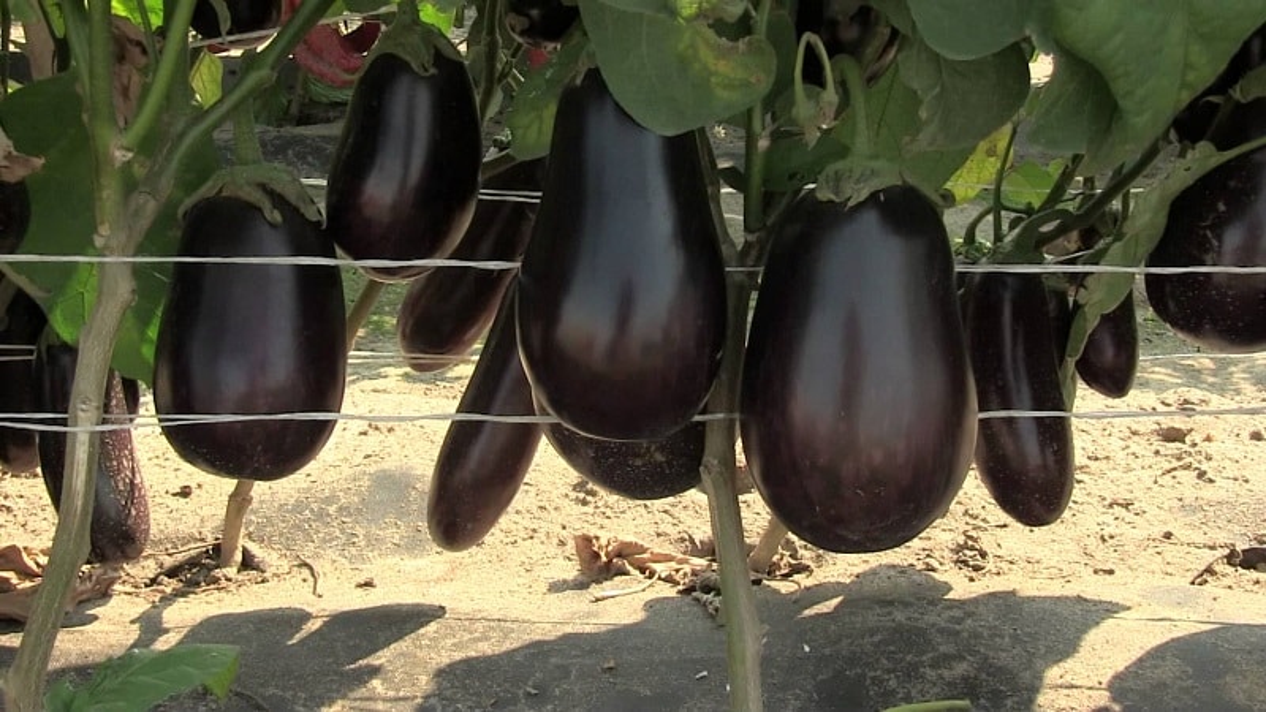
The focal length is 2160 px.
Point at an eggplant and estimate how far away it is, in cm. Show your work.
Pixel: (621, 276)
Opposite edges: (595, 70), (627, 437)
Size in pixels = √((627 - 595)² + (437 - 70)²) = 368 px
True size ≈ 16.9 cm
Distance = focal length × true size / size in pixels = 2160 × 16.9 / 368 = 99.2 cm
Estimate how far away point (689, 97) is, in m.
0.969
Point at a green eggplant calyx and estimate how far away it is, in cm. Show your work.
Pixel: (258, 190)
Opposite edges: (190, 195), (310, 195)
Size in pixels = 310 - 190 = 120 px
True size ≈ 6.1 cm
Distance = focal length × true size / size in pixels = 2160 × 6.1 / 120 = 109.8 cm
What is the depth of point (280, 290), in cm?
107.2
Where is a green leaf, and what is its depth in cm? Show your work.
Pixel: (964, 94)
Opposite edges: (920, 97), (1027, 87)
Size in pixels = √((1027 - 920)² + (97 - 87)²) = 107 px
True size ≈ 5.1 cm
Distance = focal length × true size / size in pixels = 2160 × 5.1 / 107 = 103.0 cm
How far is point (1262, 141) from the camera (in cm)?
108.8
